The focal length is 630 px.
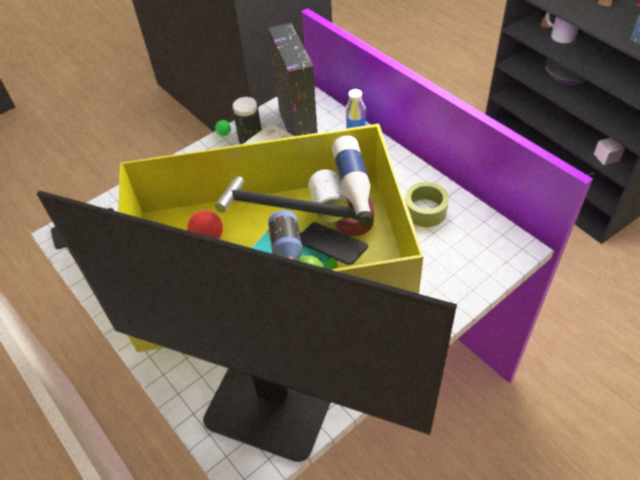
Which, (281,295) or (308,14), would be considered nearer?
(281,295)

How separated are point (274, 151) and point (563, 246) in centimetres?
69.5

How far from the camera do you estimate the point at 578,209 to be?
4.367 ft

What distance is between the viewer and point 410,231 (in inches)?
50.64

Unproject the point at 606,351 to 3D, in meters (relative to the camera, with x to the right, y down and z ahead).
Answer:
(0.898, 0.350, 1.980)

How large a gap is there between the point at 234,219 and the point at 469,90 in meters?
1.691

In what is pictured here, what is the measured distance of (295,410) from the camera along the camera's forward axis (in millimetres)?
1205

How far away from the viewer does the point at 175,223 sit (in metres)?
1.536

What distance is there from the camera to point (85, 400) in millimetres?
1967

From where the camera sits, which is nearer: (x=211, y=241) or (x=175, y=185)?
(x=211, y=241)

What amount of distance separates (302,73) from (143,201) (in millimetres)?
491

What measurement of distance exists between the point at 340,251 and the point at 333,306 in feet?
1.645

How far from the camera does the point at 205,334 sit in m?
1.071

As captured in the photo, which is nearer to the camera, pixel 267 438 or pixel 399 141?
pixel 267 438

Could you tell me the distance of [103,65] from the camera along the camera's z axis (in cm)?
311.2

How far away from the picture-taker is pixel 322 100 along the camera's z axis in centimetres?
181.2

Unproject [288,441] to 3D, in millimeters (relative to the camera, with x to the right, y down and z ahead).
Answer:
(-58, 372, 1167)
